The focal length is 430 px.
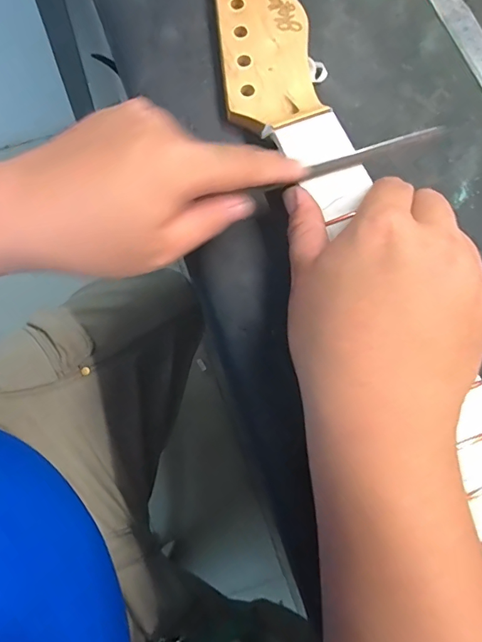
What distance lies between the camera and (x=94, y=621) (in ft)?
1.035

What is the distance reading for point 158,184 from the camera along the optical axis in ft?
0.680

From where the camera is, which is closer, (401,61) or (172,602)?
(401,61)

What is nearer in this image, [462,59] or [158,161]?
[158,161]

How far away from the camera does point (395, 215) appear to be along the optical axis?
0.707 ft

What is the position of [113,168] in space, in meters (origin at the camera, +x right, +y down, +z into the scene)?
(-0.061, -0.073, 0.198)

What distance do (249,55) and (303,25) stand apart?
0.047 metres

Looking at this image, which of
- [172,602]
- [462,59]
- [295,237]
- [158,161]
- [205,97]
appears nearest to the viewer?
[158,161]

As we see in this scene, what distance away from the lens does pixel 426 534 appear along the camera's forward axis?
190 mm

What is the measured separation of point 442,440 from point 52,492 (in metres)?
0.337

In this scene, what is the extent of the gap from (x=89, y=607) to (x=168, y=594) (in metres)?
0.146

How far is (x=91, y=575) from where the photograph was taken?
13.95 inches

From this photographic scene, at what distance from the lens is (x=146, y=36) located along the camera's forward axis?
31.5cm

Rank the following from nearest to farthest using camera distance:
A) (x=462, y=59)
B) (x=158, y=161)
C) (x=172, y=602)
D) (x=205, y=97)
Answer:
(x=158, y=161), (x=205, y=97), (x=462, y=59), (x=172, y=602)

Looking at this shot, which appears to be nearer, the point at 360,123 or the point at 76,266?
the point at 76,266

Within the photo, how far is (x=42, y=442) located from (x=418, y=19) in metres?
0.504

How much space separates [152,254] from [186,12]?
0.751 feet

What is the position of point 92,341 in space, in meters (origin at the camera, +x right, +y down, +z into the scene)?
(-0.167, 0.023, 0.469)

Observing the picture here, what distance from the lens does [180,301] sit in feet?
1.674

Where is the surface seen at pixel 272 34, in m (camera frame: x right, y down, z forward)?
(0.022, -0.212, 0.310)

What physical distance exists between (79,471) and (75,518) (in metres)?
0.048

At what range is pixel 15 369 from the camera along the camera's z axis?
443 mm

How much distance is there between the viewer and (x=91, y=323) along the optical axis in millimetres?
479
